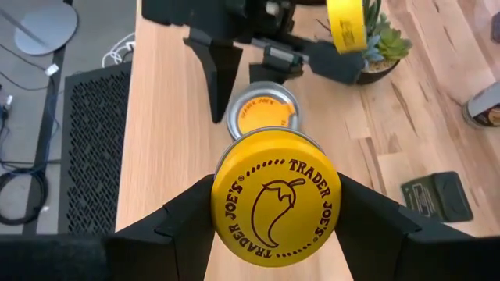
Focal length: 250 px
Test: the yellow-lidded jar at (276, 188) width greater than 2 centimetres? Write 1 for yes and 0 for no.
1
Let me know the depth of the small potted plant at (387, 50).
36.5 centimetres.
